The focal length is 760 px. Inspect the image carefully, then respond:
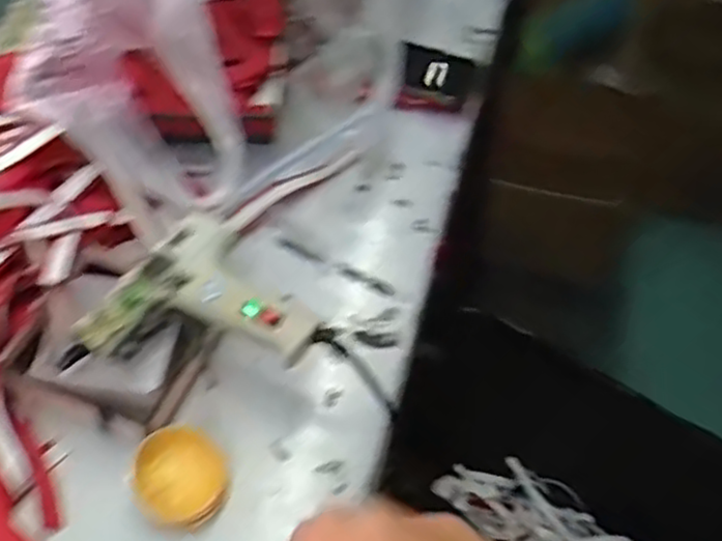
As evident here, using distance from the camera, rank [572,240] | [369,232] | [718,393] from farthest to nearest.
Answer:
[718,393], [572,240], [369,232]

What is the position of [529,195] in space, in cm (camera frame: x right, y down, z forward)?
(22.3, -10.0, 103.0)

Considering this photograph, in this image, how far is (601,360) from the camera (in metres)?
1.249

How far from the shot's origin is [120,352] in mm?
448

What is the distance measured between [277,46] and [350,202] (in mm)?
135

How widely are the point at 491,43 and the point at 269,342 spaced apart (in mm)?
401

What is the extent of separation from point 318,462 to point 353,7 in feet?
1.220

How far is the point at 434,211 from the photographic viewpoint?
1.912 feet

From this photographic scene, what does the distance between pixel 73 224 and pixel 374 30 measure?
10.25 inches

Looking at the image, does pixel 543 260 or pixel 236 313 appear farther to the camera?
pixel 543 260

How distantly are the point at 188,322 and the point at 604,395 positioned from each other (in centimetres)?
57.9

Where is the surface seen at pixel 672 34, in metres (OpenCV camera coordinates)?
(0.524, -0.397, 1.322)

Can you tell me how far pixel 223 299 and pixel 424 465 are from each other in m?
0.651

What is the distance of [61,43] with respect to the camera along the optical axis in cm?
49.2

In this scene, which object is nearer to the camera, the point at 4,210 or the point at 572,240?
the point at 4,210

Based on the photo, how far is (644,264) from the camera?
1.109m

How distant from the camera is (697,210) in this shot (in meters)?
1.447

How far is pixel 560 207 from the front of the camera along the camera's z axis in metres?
1.042

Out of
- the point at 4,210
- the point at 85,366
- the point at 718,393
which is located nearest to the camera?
the point at 85,366

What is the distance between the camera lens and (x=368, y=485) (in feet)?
1.493

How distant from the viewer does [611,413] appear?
0.888 metres

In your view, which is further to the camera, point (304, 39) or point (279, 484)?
point (304, 39)

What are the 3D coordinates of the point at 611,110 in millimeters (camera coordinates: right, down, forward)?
(387, -248, 1209)
